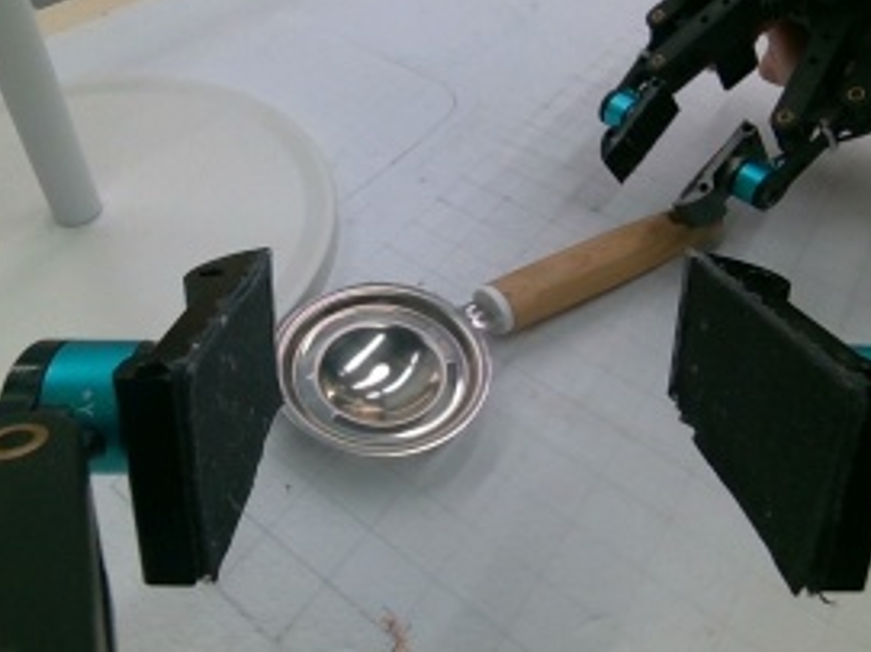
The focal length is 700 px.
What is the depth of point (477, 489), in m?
0.219
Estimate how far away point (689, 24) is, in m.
0.276
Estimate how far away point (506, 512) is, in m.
0.213
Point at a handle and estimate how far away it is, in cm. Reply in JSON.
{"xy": [615, 258], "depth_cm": 27.0}
